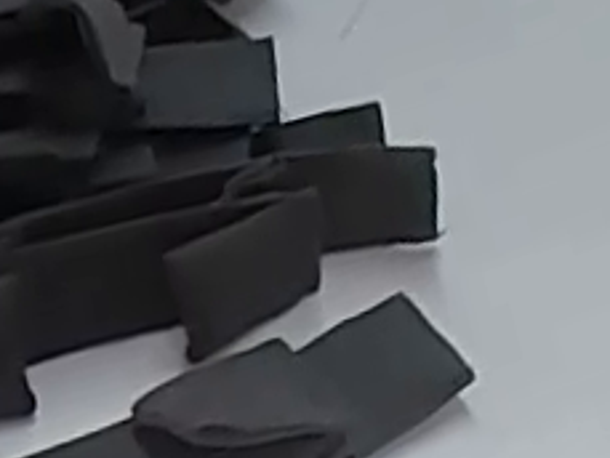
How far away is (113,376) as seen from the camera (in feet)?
1.605

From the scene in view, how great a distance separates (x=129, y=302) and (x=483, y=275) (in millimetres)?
122

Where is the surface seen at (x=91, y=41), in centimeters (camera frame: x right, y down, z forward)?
(-6.7, -5.9, 47.5)

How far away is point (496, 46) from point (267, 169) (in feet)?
0.461

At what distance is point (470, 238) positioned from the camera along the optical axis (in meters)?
0.510

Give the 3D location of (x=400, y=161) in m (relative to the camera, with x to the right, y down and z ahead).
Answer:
(0.031, -0.022, 0.482)

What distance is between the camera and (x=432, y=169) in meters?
0.490

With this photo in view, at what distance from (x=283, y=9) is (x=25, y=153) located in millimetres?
160

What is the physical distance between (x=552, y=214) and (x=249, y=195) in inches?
4.76

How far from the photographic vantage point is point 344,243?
500 mm

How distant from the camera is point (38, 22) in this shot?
48.6 centimetres

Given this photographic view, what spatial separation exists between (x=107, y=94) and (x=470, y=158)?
0.427 ft

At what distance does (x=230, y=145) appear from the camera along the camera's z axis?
1.651ft

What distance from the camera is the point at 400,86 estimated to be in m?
0.556

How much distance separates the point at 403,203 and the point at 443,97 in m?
0.073

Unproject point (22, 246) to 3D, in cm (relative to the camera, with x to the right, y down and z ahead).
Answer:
(-8.3, 0.5, 44.6)

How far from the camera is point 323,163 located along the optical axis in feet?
1.562

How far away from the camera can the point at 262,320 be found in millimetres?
483
